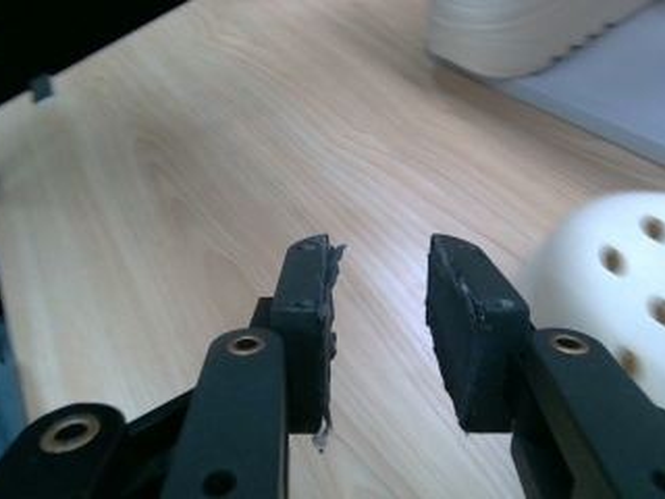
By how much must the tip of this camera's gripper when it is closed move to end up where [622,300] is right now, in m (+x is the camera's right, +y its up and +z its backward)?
(0.079, -0.009, -0.026)

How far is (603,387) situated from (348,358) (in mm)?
165

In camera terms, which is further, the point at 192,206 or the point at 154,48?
the point at 154,48

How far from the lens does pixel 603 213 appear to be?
0.520 feet

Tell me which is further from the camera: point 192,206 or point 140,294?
point 192,206

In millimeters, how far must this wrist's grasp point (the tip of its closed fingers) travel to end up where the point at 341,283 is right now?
132

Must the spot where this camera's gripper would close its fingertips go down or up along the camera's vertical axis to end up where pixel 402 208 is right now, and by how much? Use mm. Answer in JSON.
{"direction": "up", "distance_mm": 30}

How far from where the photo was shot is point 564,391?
6.0 centimetres

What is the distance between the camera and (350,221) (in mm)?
265

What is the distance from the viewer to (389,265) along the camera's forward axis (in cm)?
24.2

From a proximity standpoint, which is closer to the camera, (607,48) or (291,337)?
(291,337)

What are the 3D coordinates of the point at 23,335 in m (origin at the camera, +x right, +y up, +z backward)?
(-0.187, -0.052, -0.277)

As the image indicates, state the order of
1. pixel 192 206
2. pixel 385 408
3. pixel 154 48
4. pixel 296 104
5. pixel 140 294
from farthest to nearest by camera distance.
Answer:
pixel 154 48 > pixel 296 104 > pixel 192 206 > pixel 140 294 > pixel 385 408

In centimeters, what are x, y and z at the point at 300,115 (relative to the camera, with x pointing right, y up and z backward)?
(-2.3, 9.8, -33.1)

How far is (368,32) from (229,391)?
1.213 ft

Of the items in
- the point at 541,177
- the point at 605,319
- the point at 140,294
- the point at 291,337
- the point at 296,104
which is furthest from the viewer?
the point at 296,104

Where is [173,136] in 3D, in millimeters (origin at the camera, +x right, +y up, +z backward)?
(-123, 88, -353)

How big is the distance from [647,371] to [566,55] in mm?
235

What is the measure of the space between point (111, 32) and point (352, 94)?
32.1cm

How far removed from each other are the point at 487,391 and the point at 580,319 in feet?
0.274

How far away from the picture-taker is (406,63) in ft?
1.101

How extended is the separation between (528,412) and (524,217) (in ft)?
0.618

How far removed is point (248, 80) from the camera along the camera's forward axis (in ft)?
1.222

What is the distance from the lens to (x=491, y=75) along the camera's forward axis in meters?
0.278

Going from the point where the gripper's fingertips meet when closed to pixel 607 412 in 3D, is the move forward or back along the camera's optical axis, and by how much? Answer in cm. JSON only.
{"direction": "back", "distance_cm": 5.6}

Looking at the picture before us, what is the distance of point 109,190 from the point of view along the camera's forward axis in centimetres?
33.5

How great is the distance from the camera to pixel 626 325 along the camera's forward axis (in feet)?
0.437
